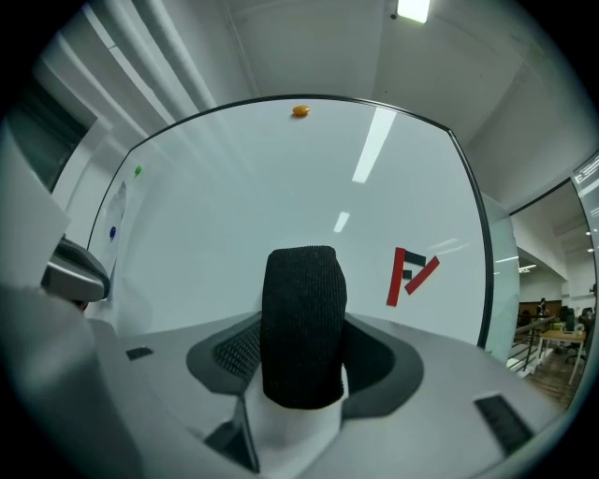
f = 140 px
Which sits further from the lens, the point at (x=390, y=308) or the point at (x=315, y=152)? point at (x=315, y=152)
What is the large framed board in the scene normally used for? It is normally used for writing and drawing with erasable markers.
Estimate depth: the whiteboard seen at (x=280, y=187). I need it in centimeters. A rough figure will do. 16
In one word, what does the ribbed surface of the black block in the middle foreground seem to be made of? Fabric
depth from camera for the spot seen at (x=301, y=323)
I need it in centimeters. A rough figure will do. 9
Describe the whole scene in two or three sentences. A fisheye view shows a large, mostly blank whiteboard with a dark frame, with a black ribbed block and grey gripper parts in front of it. A small orange object is near the board's top edge, and red and black strips form an angular shape on its right side. At the far right, an indoor area with tables can be seen in the background.
